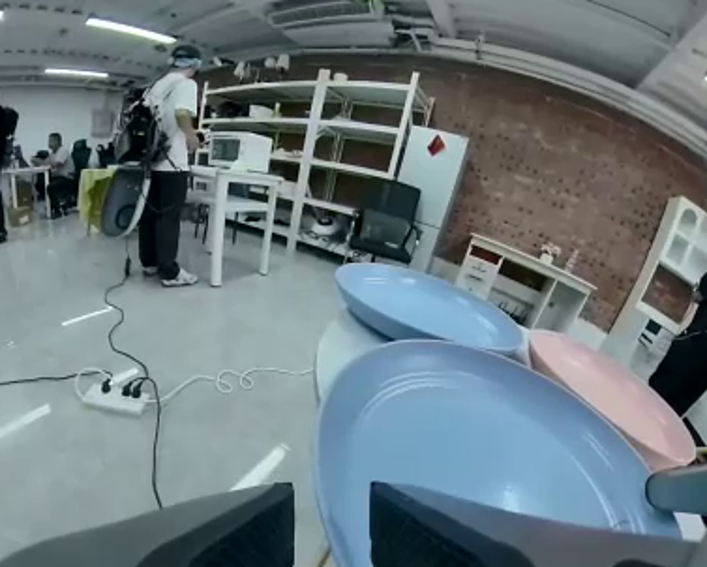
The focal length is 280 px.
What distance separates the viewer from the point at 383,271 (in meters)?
0.438

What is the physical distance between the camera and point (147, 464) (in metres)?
0.569

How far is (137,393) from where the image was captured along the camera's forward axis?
2.510 ft

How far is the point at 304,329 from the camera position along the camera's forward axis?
155.3 cm

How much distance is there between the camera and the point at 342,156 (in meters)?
3.375

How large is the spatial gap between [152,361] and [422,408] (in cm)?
122.6

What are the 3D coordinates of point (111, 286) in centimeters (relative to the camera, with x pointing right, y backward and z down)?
(-154.4, -148.3, -5.2)

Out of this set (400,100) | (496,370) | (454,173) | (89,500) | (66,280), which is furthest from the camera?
(400,100)

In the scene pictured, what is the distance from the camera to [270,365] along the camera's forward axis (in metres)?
1.170

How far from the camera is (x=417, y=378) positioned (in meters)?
0.163

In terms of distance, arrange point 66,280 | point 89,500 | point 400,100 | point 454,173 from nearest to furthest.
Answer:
point 89,500, point 66,280, point 454,173, point 400,100

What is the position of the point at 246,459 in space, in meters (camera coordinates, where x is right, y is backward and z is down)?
(-0.317, -0.698, 0.514)

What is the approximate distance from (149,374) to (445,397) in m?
1.164

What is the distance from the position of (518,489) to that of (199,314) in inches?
63.31

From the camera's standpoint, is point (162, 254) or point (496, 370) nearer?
point (496, 370)

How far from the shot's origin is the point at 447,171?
2.438 metres

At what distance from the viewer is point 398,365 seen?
161 millimetres

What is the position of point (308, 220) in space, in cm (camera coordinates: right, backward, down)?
(-53.1, -343.2, -76.6)

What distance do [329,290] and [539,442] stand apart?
2.141m

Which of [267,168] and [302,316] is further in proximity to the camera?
[267,168]

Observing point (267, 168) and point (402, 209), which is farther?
point (402, 209)

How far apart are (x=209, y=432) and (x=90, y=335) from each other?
858 millimetres

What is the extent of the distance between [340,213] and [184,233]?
178.3cm
